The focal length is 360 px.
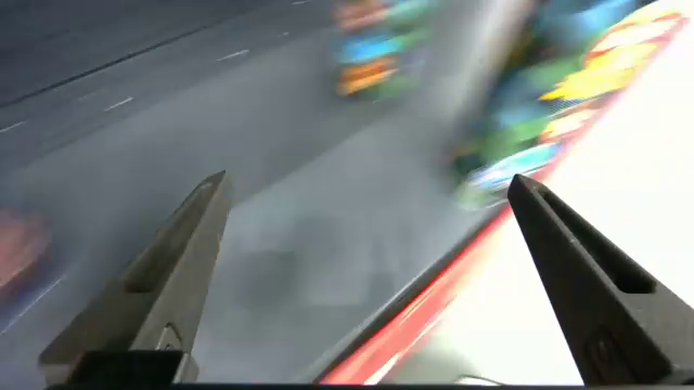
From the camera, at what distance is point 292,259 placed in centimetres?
27.0

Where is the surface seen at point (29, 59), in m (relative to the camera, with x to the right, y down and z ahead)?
(-0.242, -0.111, 0.268)

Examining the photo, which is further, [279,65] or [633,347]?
[279,65]

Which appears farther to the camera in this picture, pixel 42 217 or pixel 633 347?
pixel 42 217

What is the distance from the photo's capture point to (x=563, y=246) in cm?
9.5

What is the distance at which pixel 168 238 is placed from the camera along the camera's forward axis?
91mm

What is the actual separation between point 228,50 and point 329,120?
13.3cm

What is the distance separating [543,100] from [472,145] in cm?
7.6

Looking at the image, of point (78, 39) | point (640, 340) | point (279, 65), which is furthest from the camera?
point (279, 65)

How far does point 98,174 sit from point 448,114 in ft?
1.073

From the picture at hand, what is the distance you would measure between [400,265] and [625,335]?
0.199 meters

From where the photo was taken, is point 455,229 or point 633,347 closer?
point 633,347

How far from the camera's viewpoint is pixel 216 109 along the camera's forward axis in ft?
1.137

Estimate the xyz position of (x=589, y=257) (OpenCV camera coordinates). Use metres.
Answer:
(0.060, 0.013, 0.087)

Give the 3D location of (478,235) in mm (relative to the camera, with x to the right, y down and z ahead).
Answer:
(107, 26, 285)

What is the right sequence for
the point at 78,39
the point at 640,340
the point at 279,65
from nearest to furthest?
the point at 640,340, the point at 78,39, the point at 279,65

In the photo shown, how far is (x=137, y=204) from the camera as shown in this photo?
11.40 inches

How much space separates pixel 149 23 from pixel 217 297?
24.2 cm

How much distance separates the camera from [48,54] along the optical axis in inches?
10.76

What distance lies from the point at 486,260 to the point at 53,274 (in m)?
0.331

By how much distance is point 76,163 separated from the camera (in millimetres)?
308

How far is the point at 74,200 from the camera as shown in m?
0.288

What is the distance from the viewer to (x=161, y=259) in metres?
0.085
